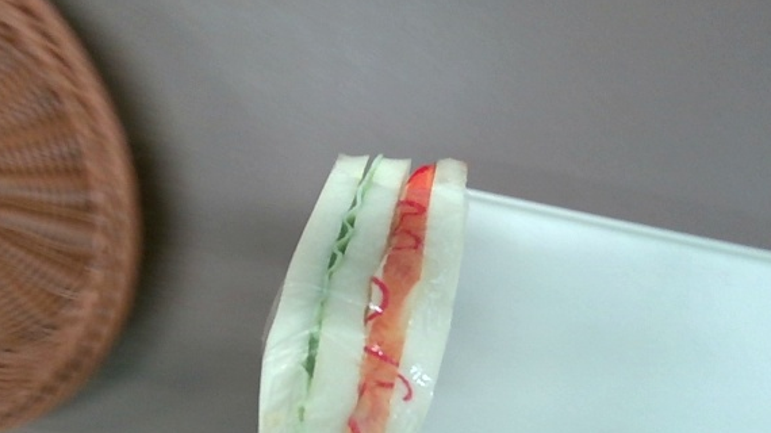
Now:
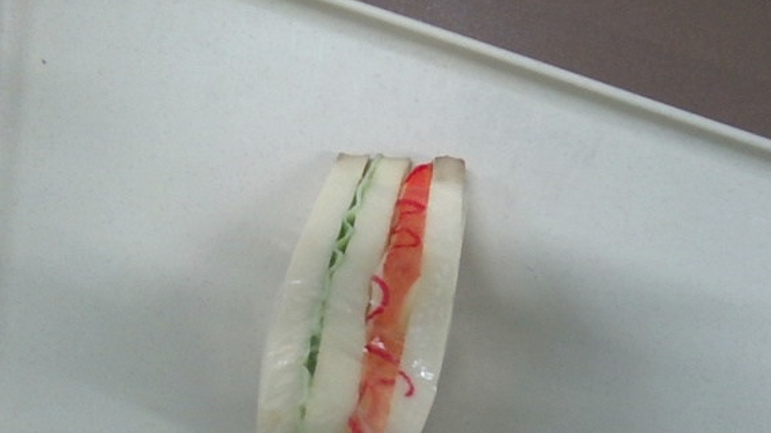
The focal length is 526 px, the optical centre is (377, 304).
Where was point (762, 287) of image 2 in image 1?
out of view
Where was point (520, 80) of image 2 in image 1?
[691, 243]
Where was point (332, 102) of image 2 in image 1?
[584, 266]
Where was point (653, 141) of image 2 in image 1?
[766, 267]
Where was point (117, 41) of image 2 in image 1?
hidden
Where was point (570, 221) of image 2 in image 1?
[720, 314]
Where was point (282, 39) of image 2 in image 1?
[555, 235]
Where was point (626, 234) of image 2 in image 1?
[753, 317]
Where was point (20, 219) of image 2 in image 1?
hidden
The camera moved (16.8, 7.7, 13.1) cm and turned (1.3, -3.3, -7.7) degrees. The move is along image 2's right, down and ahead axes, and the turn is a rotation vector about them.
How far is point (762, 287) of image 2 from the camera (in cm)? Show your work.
Same point in image 1: out of view, so can't triangulate
Estimated depth ≈ 19.7 cm
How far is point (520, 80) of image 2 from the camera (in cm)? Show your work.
Same point in image 1: (691, 243)
Lens distortion: small
Corrected for the turn = (691, 243) rotated by (-1.3, 3.3, 7.7) degrees = (738, 299)
Parallax in y = 299 − 80 = 219 px
Pixels from centre = 299 − 304 = -5 px
Depth = (focal length × move down − pixels from centre × move ahead) / parallax = (526 × 7.7 − (-5) × 13.1) / 219 = (4050.2 − (-65.5)) / 219 = 4115.7 / 219 = 18.8 cm
